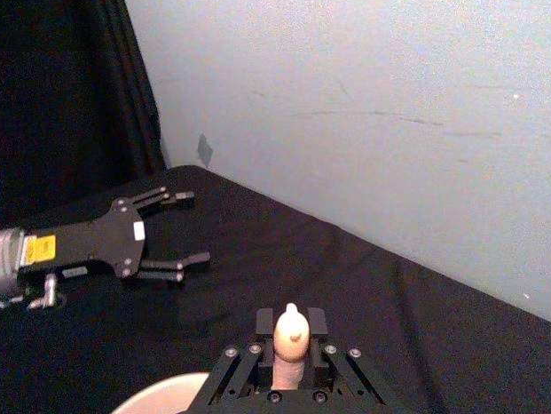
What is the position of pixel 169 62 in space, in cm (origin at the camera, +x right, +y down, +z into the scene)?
(-22.6, -30.6, 73.8)

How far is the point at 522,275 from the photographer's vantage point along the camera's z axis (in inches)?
13.84

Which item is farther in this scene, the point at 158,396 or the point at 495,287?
the point at 495,287

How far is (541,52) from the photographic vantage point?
27.5 centimetres

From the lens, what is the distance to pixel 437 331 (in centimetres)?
34.2

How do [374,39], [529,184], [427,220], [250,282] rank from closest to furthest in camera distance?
[529,184], [374,39], [427,220], [250,282]

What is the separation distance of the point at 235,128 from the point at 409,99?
35.0 centimetres

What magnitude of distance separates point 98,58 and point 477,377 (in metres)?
0.913

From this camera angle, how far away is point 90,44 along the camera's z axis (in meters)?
0.792

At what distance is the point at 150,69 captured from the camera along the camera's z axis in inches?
32.35

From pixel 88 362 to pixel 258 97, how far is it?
0.427 meters

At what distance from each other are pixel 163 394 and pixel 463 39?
1.243ft

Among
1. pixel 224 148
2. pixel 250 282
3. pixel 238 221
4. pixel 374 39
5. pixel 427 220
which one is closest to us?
pixel 374 39

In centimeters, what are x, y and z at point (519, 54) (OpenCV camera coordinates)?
(20.0, -12.5, 28.5)

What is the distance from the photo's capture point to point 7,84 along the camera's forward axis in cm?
71.3

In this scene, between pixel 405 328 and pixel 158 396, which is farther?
pixel 405 328

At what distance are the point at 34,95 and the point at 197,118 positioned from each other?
361mm

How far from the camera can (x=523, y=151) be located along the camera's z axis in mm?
309

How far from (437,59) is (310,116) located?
0.629ft

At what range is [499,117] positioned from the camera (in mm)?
314

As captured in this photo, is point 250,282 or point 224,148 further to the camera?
point 224,148

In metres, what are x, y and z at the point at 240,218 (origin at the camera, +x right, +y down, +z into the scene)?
(-0.058, 0.018, 0.583)

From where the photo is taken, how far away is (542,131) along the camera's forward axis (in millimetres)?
293
